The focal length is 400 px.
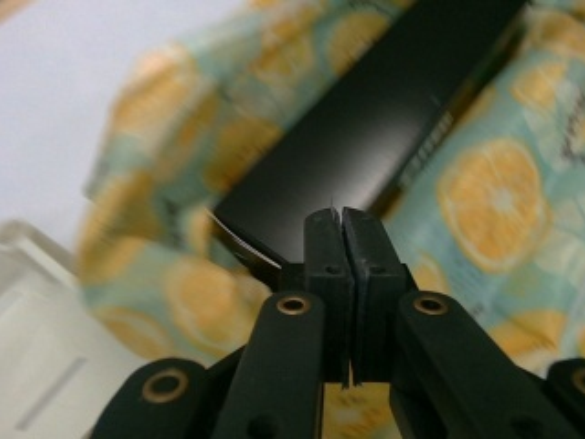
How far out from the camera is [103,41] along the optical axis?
0.981 ft

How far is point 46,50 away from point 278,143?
252 mm

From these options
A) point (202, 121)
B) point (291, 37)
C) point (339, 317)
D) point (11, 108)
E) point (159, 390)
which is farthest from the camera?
point (11, 108)

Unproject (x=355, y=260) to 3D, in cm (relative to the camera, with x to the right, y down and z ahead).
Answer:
(1.3, 0.9, 8.3)

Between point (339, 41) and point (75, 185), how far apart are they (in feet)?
0.555

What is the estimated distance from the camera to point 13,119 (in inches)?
10.54

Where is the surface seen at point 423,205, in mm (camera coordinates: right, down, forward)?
(49, -5, 148)

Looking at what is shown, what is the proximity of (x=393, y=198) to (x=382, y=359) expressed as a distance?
3.36 inches

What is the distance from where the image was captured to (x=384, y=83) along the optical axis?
0.543 feet

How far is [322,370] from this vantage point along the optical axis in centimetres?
6.2

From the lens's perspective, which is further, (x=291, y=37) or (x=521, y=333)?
(x=291, y=37)

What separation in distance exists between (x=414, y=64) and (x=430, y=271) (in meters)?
0.089

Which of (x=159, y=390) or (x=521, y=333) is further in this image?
(x=521, y=333)

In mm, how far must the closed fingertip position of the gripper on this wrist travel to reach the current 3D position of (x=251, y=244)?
36

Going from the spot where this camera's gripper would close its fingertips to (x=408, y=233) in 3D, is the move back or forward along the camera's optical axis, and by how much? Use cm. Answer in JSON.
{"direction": "forward", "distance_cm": 3.1}

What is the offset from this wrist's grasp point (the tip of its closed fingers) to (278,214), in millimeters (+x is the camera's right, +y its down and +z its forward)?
(-16, -9, 28)

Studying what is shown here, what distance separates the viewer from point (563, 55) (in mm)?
172

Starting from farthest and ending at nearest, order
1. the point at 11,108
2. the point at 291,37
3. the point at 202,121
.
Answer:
the point at 11,108
the point at 291,37
the point at 202,121

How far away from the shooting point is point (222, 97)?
0.162 metres

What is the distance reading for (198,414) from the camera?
53 mm

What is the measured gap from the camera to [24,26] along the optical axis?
0.323m

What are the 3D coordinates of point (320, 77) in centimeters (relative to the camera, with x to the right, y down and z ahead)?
(1.5, -7.3, 20.4)

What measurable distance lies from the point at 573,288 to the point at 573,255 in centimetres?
1.2

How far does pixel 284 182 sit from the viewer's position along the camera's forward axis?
0.148 m

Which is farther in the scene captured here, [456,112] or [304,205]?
[456,112]

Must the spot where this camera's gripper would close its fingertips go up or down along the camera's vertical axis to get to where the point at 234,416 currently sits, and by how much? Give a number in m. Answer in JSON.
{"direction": "down", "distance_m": 0.017}

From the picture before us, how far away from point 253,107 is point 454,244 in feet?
0.335
